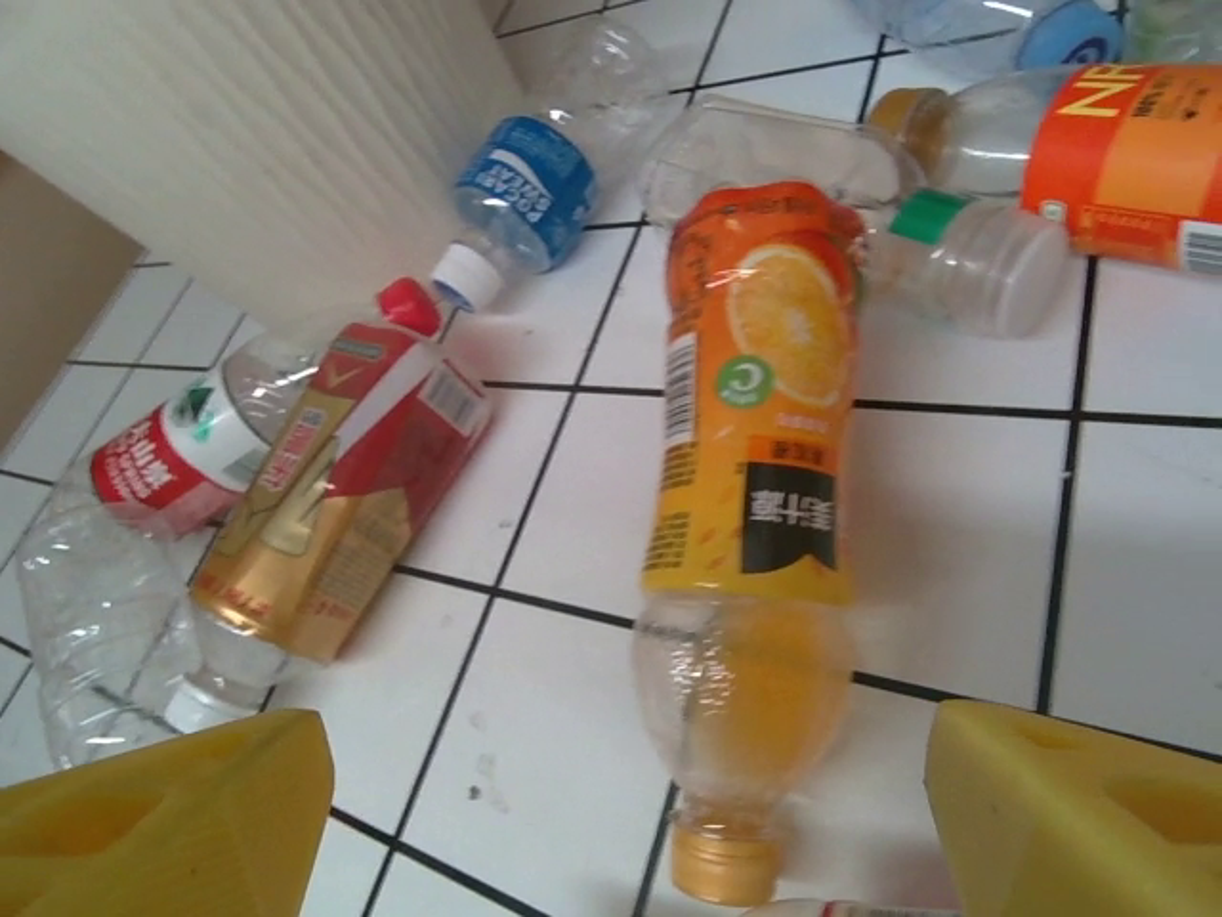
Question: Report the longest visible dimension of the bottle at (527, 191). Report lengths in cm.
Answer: 16.6 centimetres

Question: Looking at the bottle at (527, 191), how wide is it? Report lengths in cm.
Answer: 6.0 centimetres

